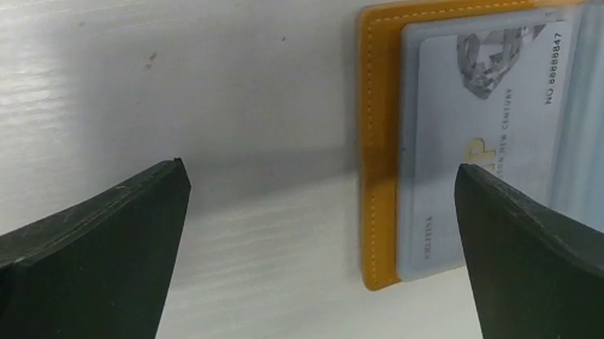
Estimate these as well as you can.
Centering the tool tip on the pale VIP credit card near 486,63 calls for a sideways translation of 5.0 centimetres right.
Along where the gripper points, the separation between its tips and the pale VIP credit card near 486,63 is 3.3 centimetres.
